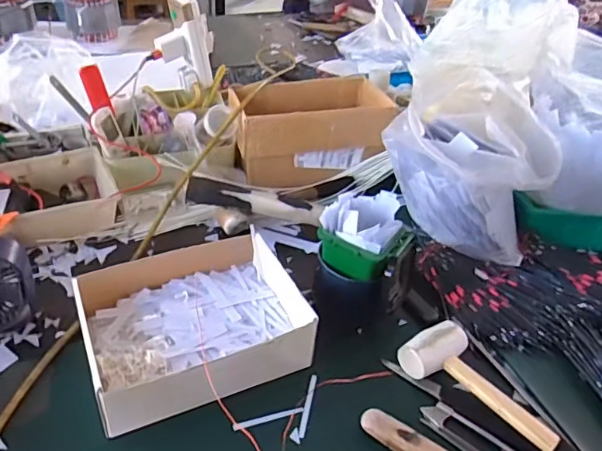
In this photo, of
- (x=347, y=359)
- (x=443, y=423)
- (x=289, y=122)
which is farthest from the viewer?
(x=289, y=122)

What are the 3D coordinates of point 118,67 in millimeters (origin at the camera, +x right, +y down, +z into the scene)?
(-520, -451, 1396)

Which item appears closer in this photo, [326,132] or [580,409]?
[580,409]

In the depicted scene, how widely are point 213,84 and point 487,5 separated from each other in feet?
1.613

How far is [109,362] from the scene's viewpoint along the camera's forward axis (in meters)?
0.557

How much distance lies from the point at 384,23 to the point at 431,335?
110.5 centimetres

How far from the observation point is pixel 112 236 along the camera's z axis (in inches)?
30.84

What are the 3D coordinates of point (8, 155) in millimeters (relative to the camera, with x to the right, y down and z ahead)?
(-521, -125, 861)

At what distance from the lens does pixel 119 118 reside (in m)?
0.888

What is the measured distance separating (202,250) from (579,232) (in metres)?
0.601

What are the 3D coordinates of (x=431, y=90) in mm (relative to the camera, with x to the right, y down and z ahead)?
(241, -251, 954)

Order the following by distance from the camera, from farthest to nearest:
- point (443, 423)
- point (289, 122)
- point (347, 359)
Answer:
point (289, 122)
point (347, 359)
point (443, 423)

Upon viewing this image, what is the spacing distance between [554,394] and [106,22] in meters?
1.472

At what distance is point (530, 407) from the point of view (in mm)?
603

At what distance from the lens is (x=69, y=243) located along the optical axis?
2.476ft

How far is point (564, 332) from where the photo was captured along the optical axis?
0.687m

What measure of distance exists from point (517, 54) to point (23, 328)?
0.907m

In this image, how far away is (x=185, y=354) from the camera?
0.560 meters

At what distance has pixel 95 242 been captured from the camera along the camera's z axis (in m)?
0.768

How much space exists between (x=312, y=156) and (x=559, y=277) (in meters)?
0.431

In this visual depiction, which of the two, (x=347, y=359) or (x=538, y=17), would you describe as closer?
(x=347, y=359)

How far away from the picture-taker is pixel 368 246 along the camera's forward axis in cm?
60.5
